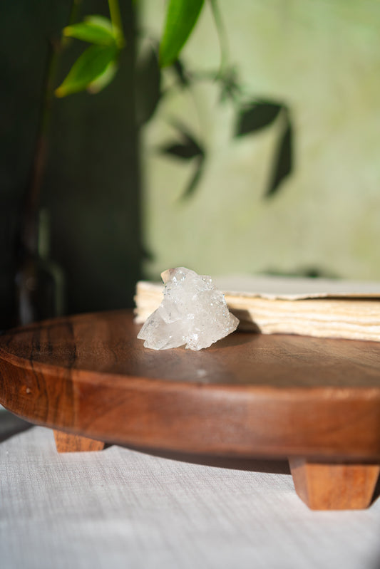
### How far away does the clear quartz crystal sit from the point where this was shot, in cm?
39.1 centimetres

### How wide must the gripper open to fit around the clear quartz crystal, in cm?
4.8 centimetres

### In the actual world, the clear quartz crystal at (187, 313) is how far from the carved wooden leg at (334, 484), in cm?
11.0 centimetres

